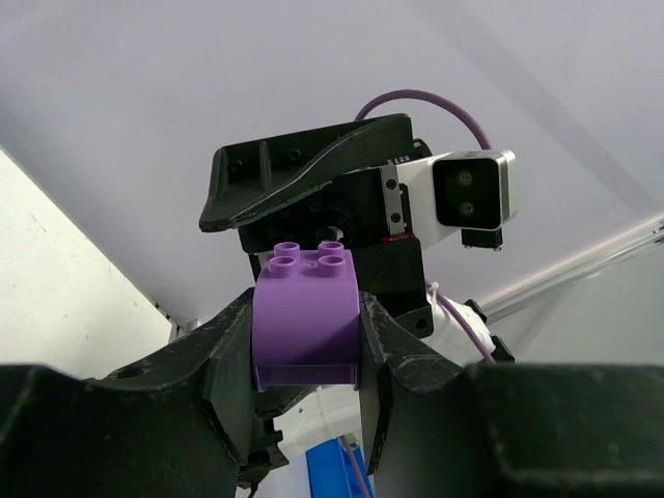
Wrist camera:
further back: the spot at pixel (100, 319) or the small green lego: No small green lego in view
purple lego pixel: (308, 316)
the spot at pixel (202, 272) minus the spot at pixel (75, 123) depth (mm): 155
